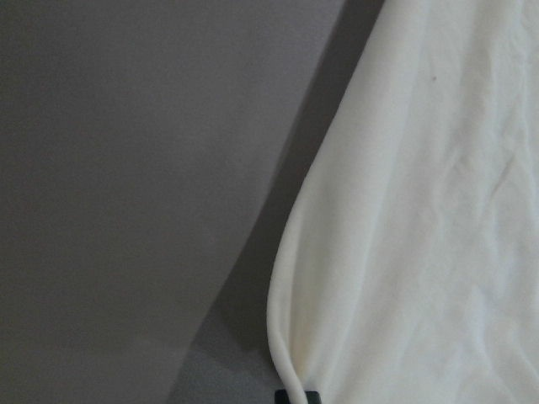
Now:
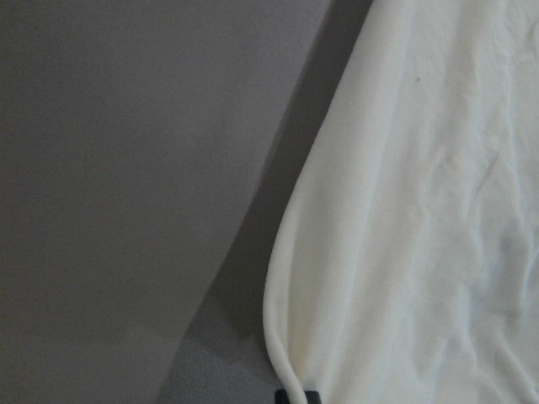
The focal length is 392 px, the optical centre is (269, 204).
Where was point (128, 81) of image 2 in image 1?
[139, 85]
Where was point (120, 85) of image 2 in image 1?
[131, 89]
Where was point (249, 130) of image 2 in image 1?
[262, 134]
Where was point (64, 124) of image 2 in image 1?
[74, 130]
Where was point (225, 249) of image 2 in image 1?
[237, 255]
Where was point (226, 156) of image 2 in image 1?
[239, 161]
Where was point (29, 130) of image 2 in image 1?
[39, 136]
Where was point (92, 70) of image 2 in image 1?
[102, 74]
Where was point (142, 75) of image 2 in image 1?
[153, 79]
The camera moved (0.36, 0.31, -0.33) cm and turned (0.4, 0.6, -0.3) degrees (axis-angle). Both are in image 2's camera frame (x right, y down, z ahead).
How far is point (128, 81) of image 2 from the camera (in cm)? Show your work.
Match in image 1: (139, 85)
Lens distortion: small
With the camera's turn undone = (139, 85) rotated by (-0.4, -0.6, 0.3) degrees = (135, 87)
Parallax in x = 135 - 128 = 7 px, too small to triangulate
Depth: about 13.9 cm
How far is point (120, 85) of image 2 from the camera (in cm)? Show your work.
Match in image 1: (131, 89)
Lens distortion: small
With the camera's turn undone = (131, 89) rotated by (-0.4, -0.6, 0.3) degrees = (127, 91)
Parallax in x = 127 - 120 = 7 px, too small to triangulate
Depth: about 13.8 cm
